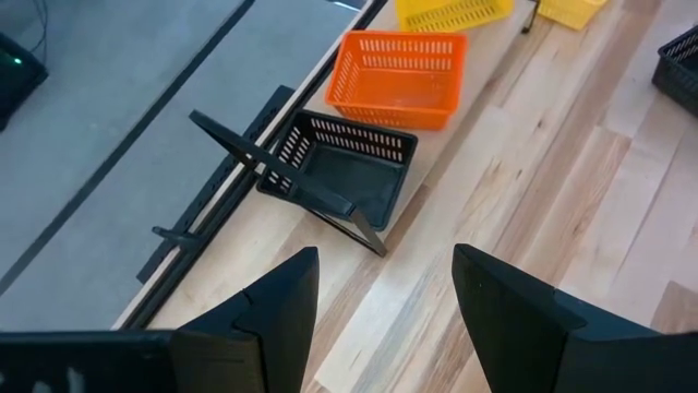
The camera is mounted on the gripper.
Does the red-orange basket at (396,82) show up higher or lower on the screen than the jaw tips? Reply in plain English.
The red-orange basket at (396,82) is higher in the image.

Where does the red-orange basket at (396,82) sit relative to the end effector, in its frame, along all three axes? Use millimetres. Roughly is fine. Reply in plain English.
To get to the red-orange basket at (396,82): 47 mm to the right, 42 mm up and 402 mm forward.

